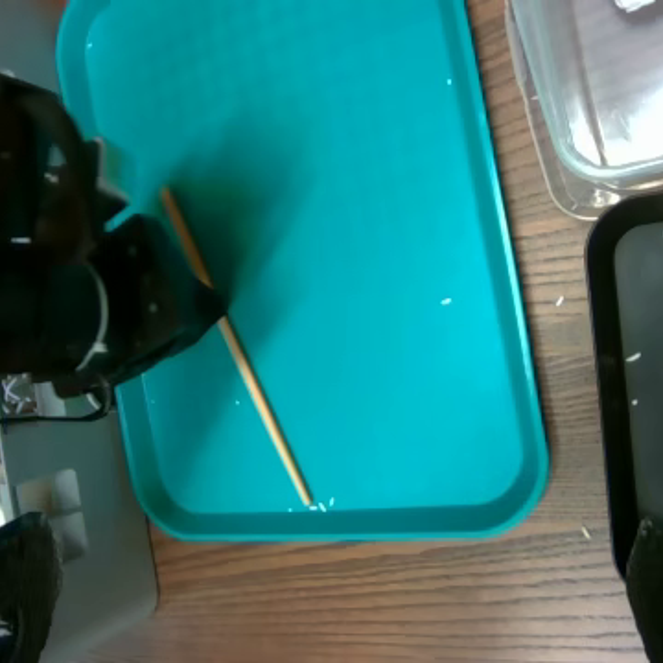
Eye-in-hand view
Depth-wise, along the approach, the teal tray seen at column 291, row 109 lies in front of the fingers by 0.322 m.
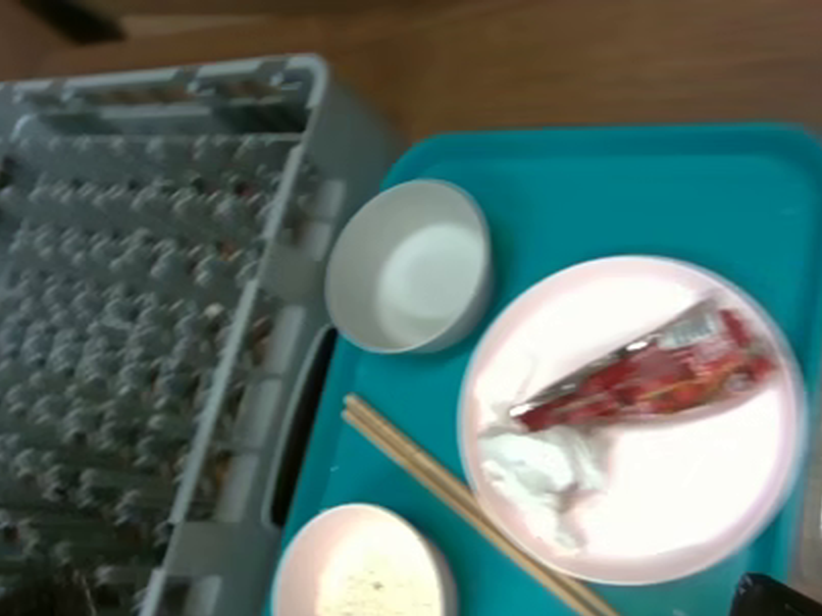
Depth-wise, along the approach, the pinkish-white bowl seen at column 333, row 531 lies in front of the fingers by 0.272 m.
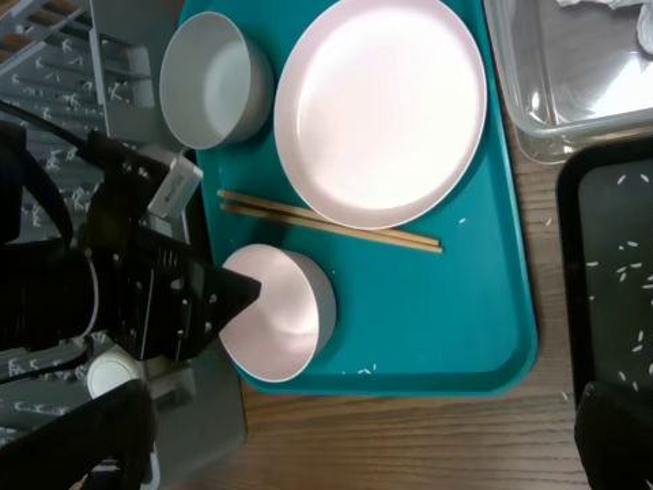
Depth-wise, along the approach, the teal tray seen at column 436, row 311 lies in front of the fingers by 0.226 m.
